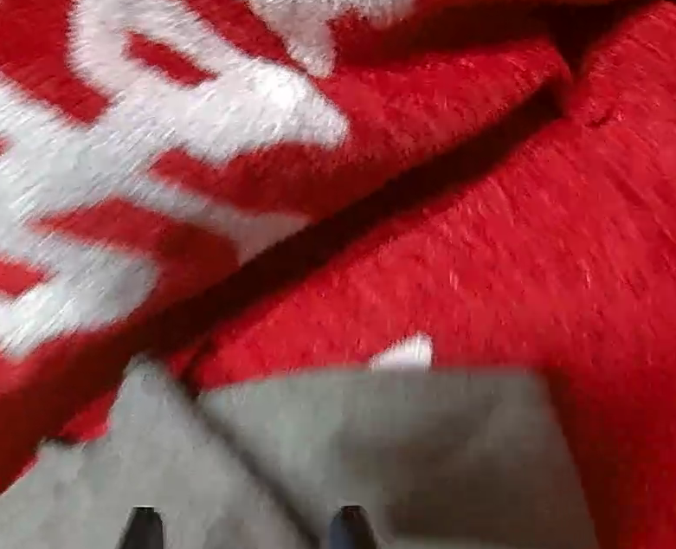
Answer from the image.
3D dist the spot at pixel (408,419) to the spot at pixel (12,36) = 0.157 m
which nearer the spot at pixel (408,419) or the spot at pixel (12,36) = the spot at pixel (12,36)
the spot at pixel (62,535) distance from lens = 0.218 m
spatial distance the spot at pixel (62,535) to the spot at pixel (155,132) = 0.203 m
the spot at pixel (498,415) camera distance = 0.149 m
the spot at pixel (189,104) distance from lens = 0.144 m
